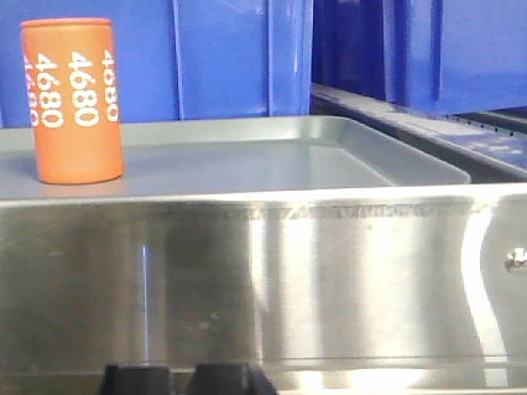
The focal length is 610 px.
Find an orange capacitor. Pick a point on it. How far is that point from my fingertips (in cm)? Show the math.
Where the fingertips would meet: pixel (175, 392), depth ≈ 12.0 cm
Orange capacitor: pixel (74, 100), depth ≈ 30.6 cm
Forward = object depth - fingertip depth = 30.6 - 12.0 = 18.6 cm
Right of the fingertips ≈ -5.0 cm
Down from the fingertips ≈ -9.9 cm
Total distance = √(forward² + right² + down²) = √(18.6² + (-5.0)² + (-9.9)²) = 21.7 cm
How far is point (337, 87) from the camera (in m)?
0.733
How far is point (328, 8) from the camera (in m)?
0.715
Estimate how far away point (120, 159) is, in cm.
34.3
